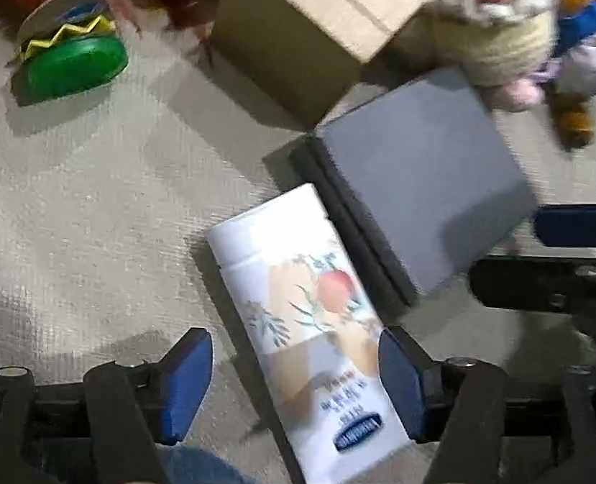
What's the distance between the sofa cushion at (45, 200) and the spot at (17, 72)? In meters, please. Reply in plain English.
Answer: That's roughly 0.057 metres.
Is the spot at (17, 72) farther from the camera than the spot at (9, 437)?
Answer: Yes
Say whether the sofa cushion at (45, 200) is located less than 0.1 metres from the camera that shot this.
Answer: No
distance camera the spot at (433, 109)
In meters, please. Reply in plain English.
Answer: About 0.191 metres from the camera.
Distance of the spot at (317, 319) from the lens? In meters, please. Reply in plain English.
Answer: Depth: 0.173 metres.
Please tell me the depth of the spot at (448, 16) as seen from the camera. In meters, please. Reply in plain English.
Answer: Its depth is about 0.180 metres.
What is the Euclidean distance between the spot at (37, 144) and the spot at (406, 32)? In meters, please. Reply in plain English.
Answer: roughly 0.151 metres
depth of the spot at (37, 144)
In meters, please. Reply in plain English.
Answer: About 0.180 metres from the camera.
